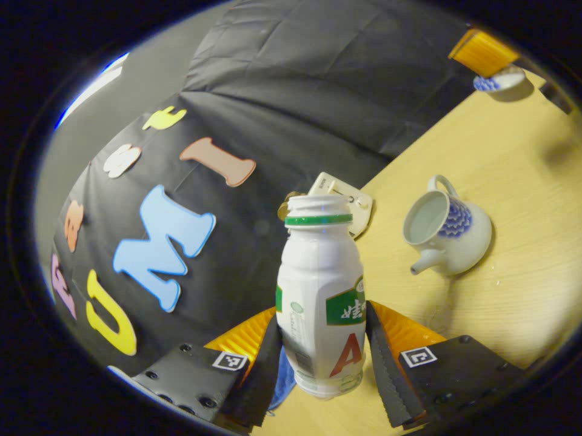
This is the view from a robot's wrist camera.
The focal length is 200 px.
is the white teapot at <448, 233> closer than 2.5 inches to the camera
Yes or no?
No
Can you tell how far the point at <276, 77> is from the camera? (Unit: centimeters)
About 61.8 centimeters
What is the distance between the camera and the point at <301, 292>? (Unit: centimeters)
About 9.2 centimeters
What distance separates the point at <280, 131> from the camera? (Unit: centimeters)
About 75.5 centimeters
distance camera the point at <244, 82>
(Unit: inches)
About 27.2 inches
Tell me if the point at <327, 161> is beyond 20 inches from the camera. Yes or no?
Yes
